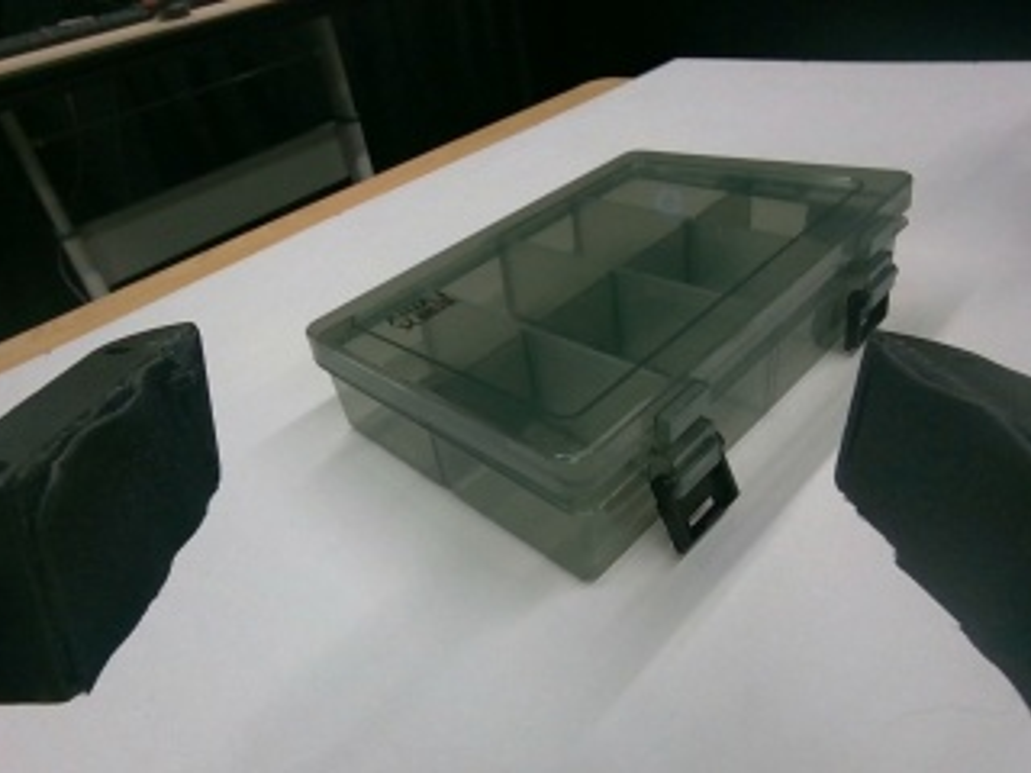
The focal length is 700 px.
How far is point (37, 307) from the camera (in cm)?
162.6
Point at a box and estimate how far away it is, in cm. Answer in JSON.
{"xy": [558, 365], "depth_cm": 23.2}
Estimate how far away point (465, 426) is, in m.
0.203
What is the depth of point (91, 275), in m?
1.529
